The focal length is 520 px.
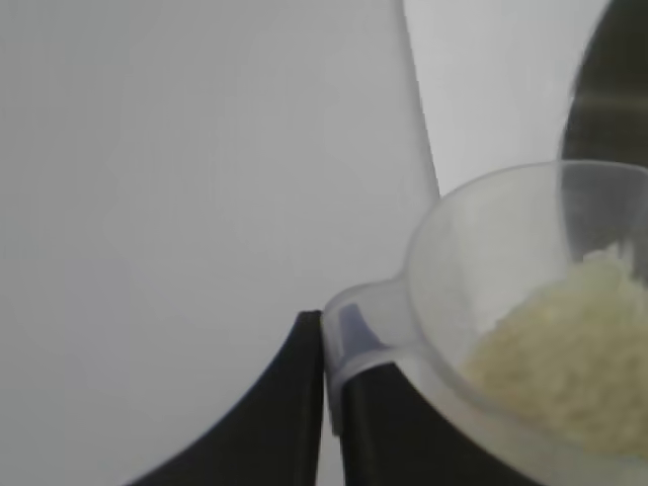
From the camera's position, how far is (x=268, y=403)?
0.082 meters

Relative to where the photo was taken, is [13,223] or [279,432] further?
[13,223]

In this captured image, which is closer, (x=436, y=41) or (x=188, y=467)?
(x=188, y=467)

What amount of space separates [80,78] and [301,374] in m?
0.435

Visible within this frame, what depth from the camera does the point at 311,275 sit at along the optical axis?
434mm

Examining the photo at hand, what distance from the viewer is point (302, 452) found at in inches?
2.68

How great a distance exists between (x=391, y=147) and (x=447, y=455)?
1.464 ft

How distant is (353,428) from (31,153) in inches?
17.03

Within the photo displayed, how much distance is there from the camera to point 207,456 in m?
0.067

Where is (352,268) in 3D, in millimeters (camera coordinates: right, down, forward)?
(19, 33, 443)

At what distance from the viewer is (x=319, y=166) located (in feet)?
1.530

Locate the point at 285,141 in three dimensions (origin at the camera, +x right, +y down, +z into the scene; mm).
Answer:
(-41, -79, 469)

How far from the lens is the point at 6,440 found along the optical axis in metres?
0.379

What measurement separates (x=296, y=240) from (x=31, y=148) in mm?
225

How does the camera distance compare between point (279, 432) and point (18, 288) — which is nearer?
point (279, 432)

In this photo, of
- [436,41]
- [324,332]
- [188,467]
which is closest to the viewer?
[188,467]

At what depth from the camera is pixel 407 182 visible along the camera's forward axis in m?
0.490

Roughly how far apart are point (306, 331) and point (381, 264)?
1.137 ft

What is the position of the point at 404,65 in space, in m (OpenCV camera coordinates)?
(0.076, -0.169, 0.540)

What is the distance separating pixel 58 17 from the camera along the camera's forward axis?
0.450 m

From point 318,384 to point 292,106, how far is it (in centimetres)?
41.7

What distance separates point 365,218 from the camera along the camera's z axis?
0.461m

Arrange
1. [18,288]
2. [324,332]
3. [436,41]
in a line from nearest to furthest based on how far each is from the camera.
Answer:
[324,332]
[18,288]
[436,41]
